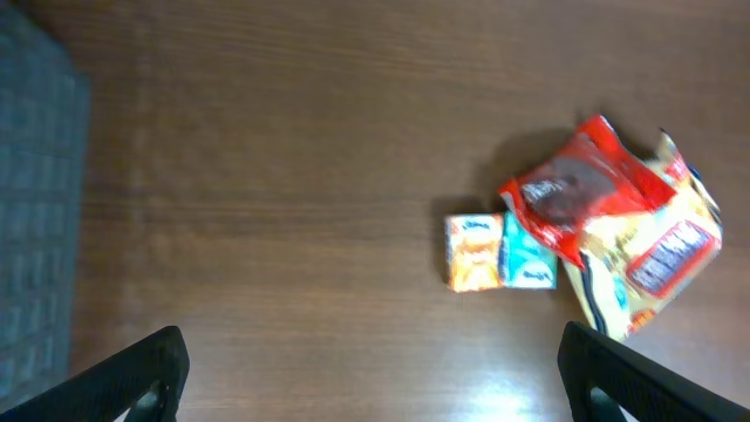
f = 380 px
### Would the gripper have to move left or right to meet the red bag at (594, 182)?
Confirmed: right.

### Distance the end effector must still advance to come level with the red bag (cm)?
The red bag: 26.3 centimetres.

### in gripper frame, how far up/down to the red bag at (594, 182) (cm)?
It's 6.0 centimetres down in the gripper's frame.

